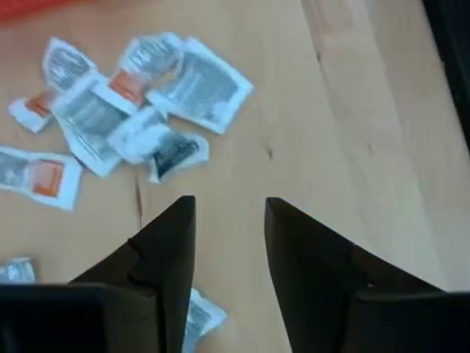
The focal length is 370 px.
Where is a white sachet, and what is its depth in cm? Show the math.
Location: (36, 174)
Edge pixels: (19, 193), (29, 153)
Size in the image = √((29 - 19)² + (193 - 153)²) = 41 px
Real size ≈ 2.4 cm
Depth = focal length × real size / size in the image = 370 × 2.4 / 41 = 21.7 cm
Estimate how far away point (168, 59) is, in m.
0.234
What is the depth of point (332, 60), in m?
0.251
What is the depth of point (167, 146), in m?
0.223
